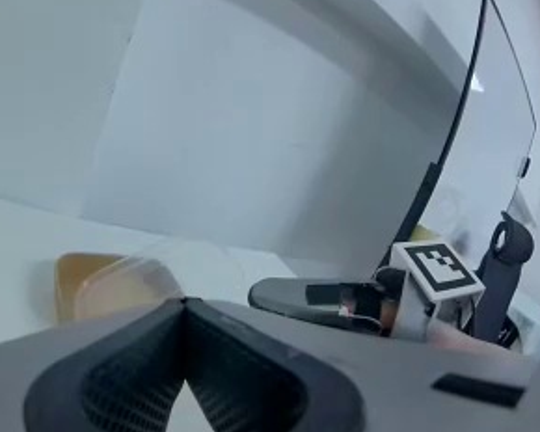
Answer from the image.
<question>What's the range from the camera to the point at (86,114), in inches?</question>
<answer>14.9 inches.</answer>
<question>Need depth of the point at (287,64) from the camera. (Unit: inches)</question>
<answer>29.1 inches.</answer>
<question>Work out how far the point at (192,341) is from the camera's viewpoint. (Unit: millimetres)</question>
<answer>103 millimetres.</answer>
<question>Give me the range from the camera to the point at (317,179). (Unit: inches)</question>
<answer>38.8 inches.</answer>
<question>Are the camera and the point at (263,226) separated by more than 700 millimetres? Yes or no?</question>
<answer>Yes.</answer>
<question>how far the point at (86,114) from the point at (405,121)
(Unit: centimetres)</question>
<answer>115.2 centimetres.</answer>
